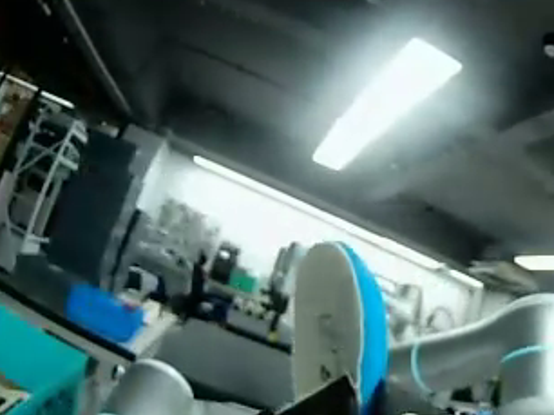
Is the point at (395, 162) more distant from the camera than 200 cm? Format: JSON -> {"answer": true}
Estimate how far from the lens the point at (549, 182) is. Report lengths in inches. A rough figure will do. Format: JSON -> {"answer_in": 103}
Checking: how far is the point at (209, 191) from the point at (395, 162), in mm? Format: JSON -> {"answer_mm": 2286}
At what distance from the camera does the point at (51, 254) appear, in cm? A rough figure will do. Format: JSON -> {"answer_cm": 177}
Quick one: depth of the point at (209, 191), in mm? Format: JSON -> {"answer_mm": 4687}
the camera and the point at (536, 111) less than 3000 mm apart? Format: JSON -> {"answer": true}
